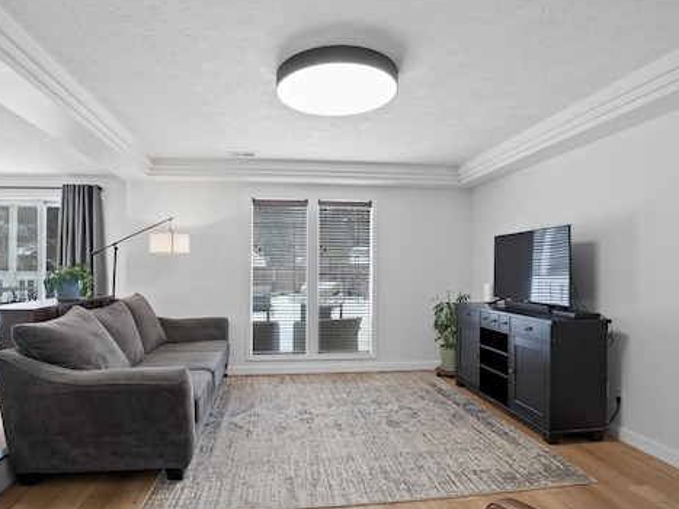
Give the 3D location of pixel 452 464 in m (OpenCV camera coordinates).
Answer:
(0.71, 1.34, 2.52)

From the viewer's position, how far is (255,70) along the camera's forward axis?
8.16 feet

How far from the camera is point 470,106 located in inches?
125

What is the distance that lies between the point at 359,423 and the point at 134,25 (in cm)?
301

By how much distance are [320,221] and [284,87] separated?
2594 millimetres

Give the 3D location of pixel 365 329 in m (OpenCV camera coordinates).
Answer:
(0.31, 0.95, 4.98)

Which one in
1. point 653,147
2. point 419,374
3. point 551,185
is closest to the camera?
point 653,147

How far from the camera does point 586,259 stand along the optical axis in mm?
3453

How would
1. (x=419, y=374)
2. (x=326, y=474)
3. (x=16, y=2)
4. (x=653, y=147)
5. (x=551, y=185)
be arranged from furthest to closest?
1. (x=419, y=374)
2. (x=551, y=185)
3. (x=653, y=147)
4. (x=326, y=474)
5. (x=16, y=2)

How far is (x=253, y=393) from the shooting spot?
12.7 ft

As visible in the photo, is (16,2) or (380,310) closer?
(16,2)

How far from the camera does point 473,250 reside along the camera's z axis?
205 inches

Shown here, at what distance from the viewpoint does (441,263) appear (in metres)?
5.16

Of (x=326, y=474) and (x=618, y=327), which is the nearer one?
(x=326, y=474)

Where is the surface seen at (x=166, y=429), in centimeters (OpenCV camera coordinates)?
(-98, 99, 211)

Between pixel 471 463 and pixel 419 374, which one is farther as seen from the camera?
pixel 419 374

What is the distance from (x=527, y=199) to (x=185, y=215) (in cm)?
371

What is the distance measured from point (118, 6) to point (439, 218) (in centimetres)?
411

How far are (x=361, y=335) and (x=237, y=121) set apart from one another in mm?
2909

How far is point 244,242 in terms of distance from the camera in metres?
4.69

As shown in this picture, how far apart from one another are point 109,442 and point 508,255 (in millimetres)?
3596

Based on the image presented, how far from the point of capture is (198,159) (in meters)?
4.36

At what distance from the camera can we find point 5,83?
2.15 metres
